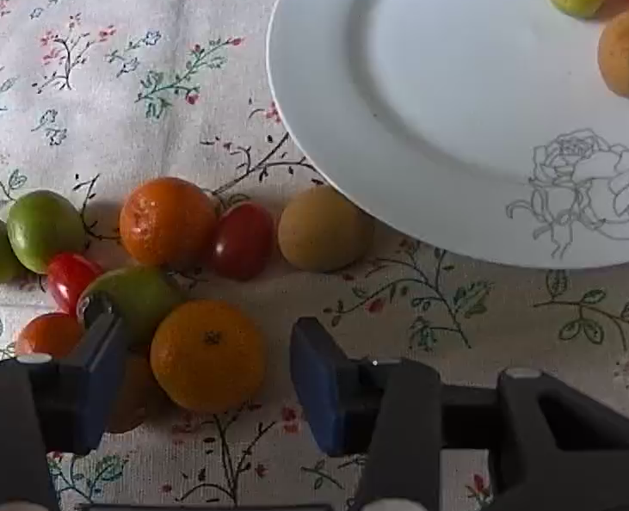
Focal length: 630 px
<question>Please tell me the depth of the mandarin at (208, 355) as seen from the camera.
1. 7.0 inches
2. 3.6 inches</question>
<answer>1. 7.0 inches</answer>
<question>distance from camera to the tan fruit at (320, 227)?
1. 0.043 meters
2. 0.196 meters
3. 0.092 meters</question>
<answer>2. 0.196 meters</answer>
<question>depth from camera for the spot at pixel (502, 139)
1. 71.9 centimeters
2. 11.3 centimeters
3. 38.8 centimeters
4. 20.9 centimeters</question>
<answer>4. 20.9 centimeters</answer>
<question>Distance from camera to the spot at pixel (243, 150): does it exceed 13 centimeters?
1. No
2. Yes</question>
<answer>2. Yes</answer>
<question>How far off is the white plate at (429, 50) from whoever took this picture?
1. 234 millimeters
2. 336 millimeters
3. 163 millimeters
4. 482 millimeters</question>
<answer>1. 234 millimeters</answer>
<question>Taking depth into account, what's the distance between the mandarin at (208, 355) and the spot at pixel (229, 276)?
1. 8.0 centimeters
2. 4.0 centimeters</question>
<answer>2. 4.0 centimeters</answer>
